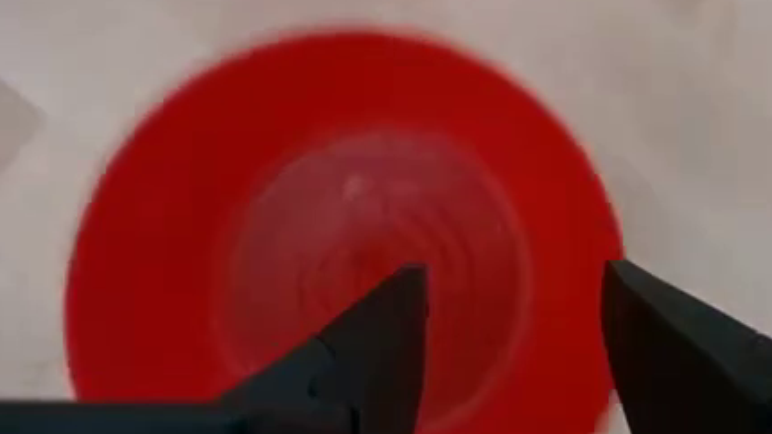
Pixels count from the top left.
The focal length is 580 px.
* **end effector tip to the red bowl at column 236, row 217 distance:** 89 millimetres
